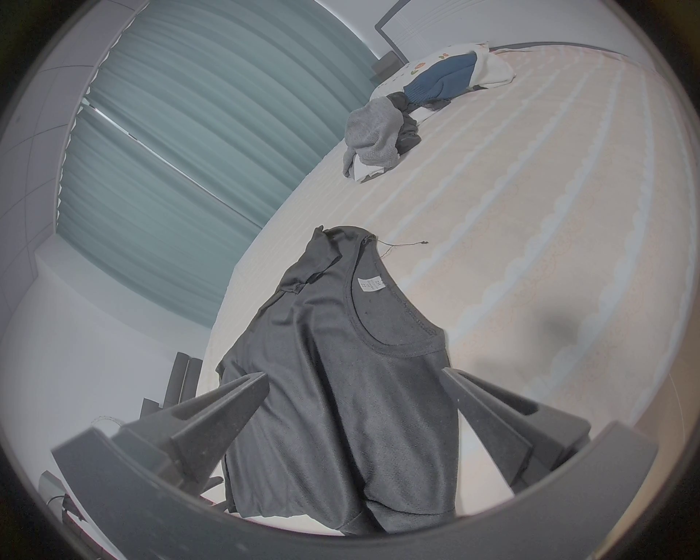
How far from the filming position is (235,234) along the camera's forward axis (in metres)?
1.518

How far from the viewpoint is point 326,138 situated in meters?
1.238

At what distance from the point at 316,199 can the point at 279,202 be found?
103.7 cm

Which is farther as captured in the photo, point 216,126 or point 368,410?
point 216,126

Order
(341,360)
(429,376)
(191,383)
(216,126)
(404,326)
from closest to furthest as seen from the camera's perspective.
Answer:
(429,376) → (404,326) → (341,360) → (216,126) → (191,383)

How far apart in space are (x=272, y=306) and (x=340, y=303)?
9.06 inches

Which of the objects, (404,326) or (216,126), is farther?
(216,126)

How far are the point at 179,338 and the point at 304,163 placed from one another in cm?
236.6

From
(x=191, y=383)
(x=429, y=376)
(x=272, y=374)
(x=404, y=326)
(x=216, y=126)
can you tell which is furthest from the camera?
(x=191, y=383)

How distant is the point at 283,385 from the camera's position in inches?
9.86

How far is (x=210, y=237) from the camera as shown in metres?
1.462

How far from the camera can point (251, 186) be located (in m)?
1.317

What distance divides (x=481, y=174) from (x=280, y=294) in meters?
0.419

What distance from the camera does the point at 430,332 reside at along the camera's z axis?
156 mm

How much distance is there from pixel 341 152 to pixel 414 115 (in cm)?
47.1

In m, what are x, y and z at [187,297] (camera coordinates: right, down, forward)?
(-1.874, 0.201, 1.763)

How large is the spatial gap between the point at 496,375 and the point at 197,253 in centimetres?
213.2

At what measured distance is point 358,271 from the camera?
0.868 ft

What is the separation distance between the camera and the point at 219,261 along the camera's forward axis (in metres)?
1.628

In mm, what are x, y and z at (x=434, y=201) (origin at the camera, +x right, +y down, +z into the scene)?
(114, -106, 228)

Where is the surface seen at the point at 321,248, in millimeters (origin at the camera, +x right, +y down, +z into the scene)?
(-51, -57, 336)

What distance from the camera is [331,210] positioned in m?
0.452

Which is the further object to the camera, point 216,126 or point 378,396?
point 216,126
